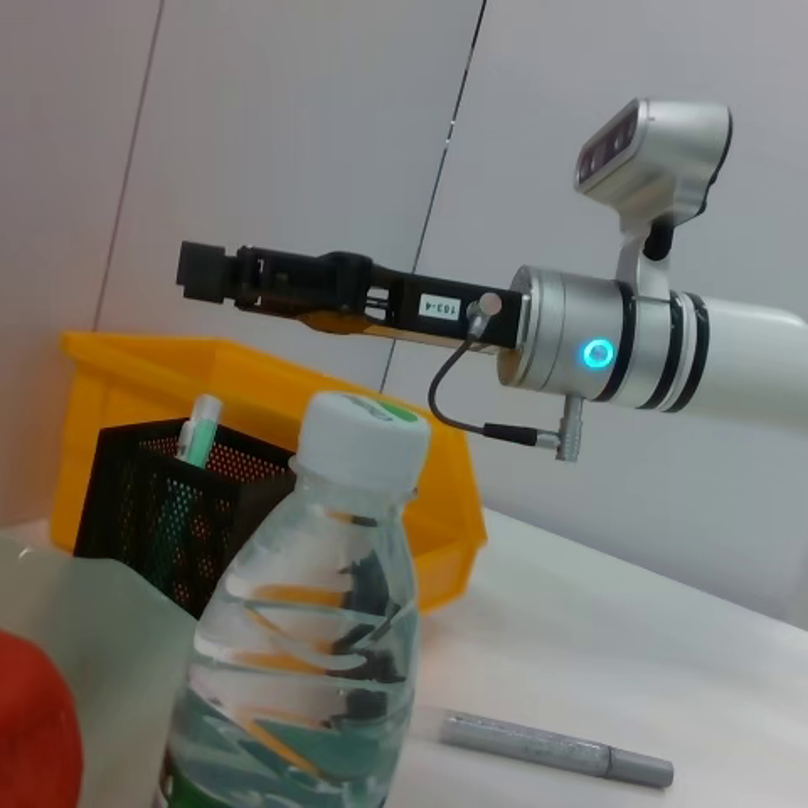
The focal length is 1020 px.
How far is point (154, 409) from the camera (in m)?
0.532
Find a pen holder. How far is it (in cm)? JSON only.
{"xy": [174, 520], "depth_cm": 41.7}
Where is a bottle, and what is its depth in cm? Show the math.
Location: (293, 702)
Endpoints: (215, 592), (416, 636)
Span in pixels = √((416 − 215)² + (636 − 592)²) = 206 px
Real span ≈ 5.1 cm
Depth = focal length × real span ÷ span in pixels = 1020 × 5.1 ÷ 206 = 25.3 cm
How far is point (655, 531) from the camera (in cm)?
88.0
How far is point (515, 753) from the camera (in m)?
0.471
